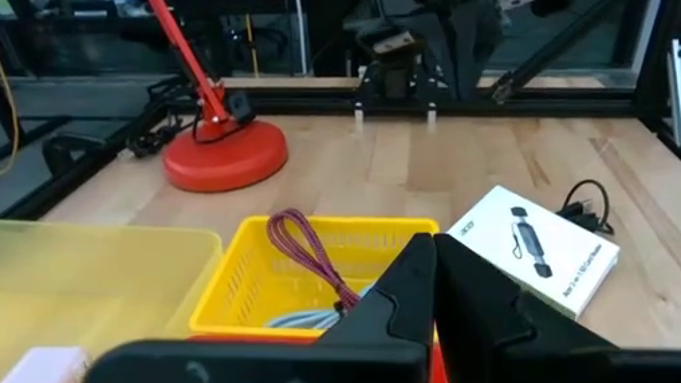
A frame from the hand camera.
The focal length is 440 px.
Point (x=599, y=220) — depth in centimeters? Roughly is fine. It's 40 cm away.
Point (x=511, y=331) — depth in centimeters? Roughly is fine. It's 6 cm away.
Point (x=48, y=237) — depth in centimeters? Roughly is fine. It's 36 cm away.
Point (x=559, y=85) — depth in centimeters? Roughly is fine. It's 69 cm away.
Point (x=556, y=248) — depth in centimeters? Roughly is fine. It's 34 cm away.
